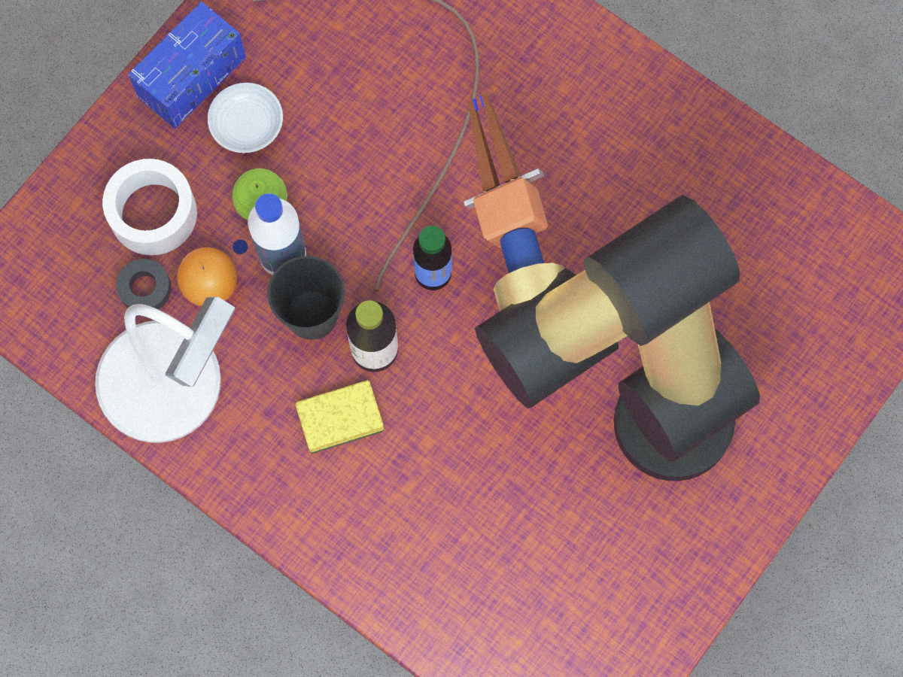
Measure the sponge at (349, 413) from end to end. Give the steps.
Physical size ≈ 9.0 cm
Opposite edges: (302, 428), (376, 405)
Apparent size = sqrt((376 - 302)^2 + (428 - 405)^2) = 77 px
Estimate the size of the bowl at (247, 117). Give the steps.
Physical size ≈ 9.1 cm
Opposite edges: (208, 117), (282, 117)
Apparent size = 282 - 208 = 74 px
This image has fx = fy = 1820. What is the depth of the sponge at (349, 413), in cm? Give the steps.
Distance = focal length * physical size / apparent size = 1820 * 9.0 / 77 = 212.7 cm
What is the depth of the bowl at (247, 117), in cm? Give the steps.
Distance = focal length * physical size / apparent size = 1820 * 9.1 / 74 = 223.8 cm
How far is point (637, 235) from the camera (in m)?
1.78
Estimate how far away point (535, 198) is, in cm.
199.5
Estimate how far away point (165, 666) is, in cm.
271.2
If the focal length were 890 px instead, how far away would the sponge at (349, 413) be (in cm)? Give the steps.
Distance = focal length * physical size / apparent size = 890 * 9.0 / 77 = 104.0 cm
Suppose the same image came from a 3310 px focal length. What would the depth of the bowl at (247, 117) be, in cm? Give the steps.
Distance = focal length * physical size / apparent size = 3310 * 9.1 / 74 = 407.0 cm
